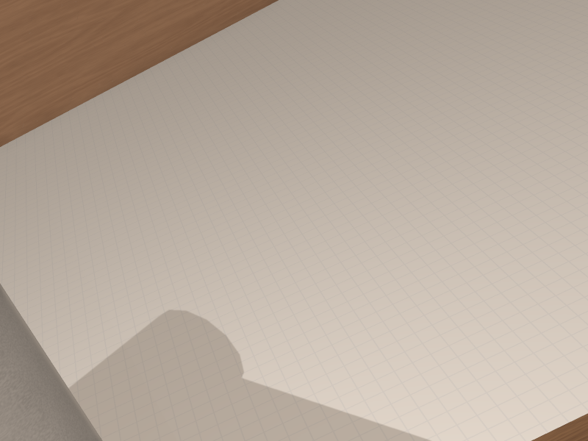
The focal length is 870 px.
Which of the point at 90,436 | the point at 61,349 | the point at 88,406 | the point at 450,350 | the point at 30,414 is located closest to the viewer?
the point at 30,414

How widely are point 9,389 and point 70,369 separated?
5.882 ft

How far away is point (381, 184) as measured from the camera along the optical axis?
7.530ft

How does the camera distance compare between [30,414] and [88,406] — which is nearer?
[30,414]

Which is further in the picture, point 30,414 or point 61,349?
point 61,349

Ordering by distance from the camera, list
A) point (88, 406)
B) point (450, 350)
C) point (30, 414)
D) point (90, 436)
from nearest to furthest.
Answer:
1. point (30, 414)
2. point (90, 436)
3. point (450, 350)
4. point (88, 406)

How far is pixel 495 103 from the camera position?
97.71 inches

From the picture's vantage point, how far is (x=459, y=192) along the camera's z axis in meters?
2.138

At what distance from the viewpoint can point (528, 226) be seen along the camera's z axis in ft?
6.319

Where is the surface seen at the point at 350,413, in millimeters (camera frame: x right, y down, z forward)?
(104, 358, 1608)

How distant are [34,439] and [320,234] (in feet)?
6.134

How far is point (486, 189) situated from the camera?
6.913ft

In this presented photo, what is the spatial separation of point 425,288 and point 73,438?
61.65 inches

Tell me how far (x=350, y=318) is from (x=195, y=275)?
52.1cm

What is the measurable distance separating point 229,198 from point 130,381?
2.457 ft

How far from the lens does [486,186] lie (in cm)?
212.0

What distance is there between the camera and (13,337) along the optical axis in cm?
31.9

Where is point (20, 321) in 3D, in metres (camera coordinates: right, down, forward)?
(-0.105, 0.039, 0.331)

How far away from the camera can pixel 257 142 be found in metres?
2.783

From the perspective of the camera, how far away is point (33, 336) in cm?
34.1

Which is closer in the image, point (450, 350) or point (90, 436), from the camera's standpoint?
point (90, 436)

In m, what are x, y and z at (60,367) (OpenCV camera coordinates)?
(-0.551, 0.348, 2.049)

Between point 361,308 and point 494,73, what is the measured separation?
1.116m
